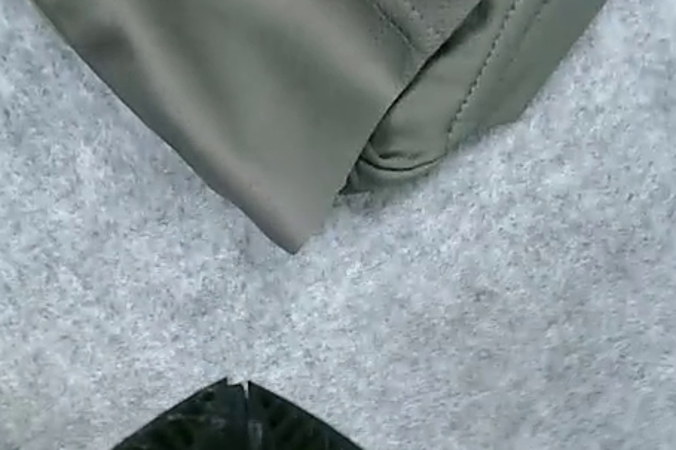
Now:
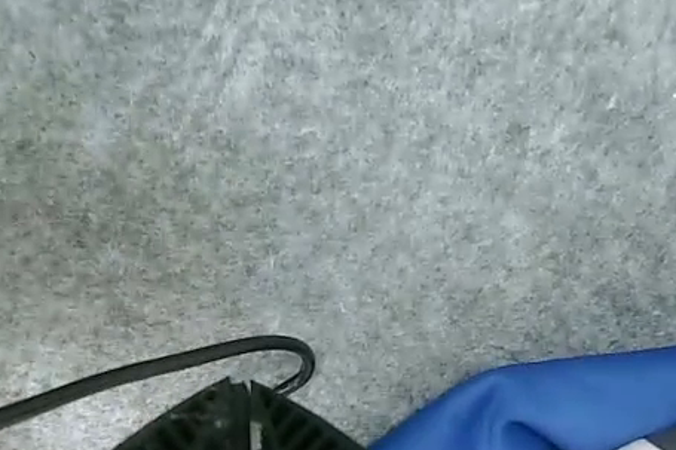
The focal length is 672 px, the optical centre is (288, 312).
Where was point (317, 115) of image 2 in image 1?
out of view
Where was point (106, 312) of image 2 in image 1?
out of view
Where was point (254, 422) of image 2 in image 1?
on the gripper
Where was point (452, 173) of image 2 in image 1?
out of view
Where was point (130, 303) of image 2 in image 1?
out of view
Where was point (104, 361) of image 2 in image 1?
out of view
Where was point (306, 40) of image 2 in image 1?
hidden
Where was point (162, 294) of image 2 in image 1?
out of view
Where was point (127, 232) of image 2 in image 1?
out of view
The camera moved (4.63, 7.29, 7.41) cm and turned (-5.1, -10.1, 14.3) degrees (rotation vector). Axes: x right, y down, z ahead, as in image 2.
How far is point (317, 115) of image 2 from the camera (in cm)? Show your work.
Match in image 1: out of view, so can't triangulate
Depth ≈ 15.5 cm
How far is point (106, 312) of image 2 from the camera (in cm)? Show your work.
Match in image 1: out of view, so can't triangulate
Depth ≈ 17.4 cm
